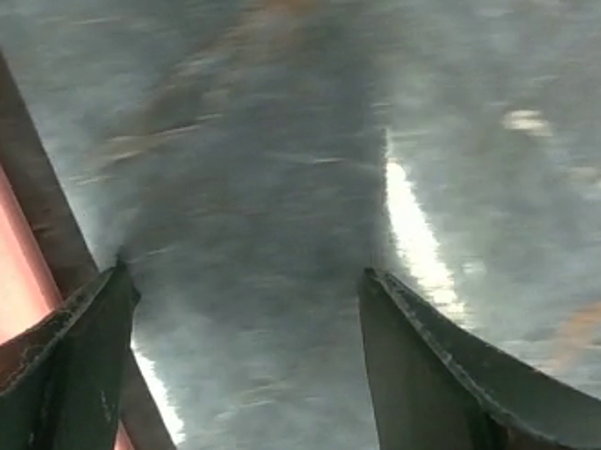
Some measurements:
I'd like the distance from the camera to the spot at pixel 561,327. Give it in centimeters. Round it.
16 cm
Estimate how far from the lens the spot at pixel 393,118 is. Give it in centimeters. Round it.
14 cm
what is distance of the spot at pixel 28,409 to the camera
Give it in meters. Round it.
0.08 m
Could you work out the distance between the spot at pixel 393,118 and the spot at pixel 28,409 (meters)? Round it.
0.09 m
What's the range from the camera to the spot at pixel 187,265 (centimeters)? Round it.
15 cm
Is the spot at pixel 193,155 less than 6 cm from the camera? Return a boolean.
False
